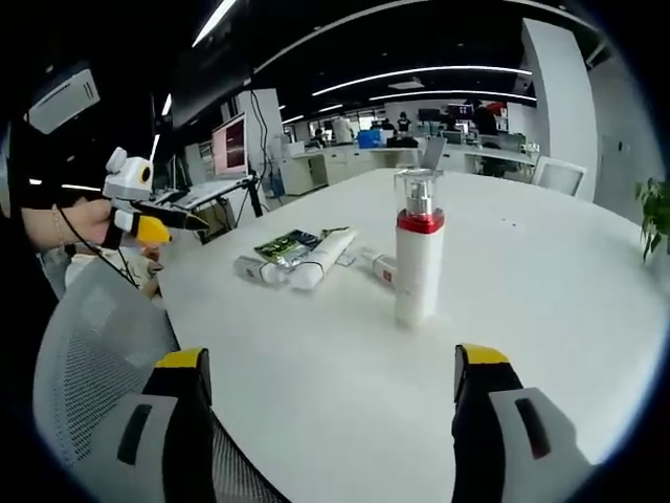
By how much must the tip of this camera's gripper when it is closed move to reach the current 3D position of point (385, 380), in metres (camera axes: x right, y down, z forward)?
(0.040, 0.068, 0.054)

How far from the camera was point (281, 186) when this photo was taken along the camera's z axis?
12.998 feet

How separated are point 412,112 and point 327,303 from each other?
20.863 feet

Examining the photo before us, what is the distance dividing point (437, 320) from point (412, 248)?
0.111 metres

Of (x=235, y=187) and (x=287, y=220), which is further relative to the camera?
(x=235, y=187)

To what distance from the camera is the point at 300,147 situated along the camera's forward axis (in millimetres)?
3609

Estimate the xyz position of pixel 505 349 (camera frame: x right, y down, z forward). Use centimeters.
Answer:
(18.7, 10.6, 16.7)

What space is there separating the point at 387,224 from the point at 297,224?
0.780 feet

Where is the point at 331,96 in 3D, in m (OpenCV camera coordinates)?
(-0.024, -4.198, 4.936)

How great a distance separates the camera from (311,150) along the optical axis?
149.48 inches

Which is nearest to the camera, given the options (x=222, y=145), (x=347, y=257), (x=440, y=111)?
(x=347, y=257)

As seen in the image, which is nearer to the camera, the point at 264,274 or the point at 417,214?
the point at 417,214

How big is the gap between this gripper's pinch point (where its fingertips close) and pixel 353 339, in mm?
117

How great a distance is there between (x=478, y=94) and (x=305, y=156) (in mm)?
5200

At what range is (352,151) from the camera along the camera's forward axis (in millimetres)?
2678

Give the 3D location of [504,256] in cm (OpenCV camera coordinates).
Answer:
(30.4, 0.8, 30.5)

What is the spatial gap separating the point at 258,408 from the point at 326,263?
0.233 metres

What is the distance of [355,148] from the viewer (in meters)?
2.850

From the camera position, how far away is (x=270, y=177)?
3947 millimetres

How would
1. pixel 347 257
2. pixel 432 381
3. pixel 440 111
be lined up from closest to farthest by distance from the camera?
pixel 432 381
pixel 347 257
pixel 440 111

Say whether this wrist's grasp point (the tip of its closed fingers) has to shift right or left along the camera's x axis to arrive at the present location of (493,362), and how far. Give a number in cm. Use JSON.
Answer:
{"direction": "right", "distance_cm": 6.0}

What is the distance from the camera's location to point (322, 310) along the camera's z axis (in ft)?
0.937

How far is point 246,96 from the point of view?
3.611 meters

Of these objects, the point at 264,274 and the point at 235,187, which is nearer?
the point at 264,274

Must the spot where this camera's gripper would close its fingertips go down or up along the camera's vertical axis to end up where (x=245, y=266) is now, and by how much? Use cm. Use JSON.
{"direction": "up", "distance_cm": 2.9}

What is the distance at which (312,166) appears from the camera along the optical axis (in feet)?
12.435

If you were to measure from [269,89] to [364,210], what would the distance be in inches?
202.34
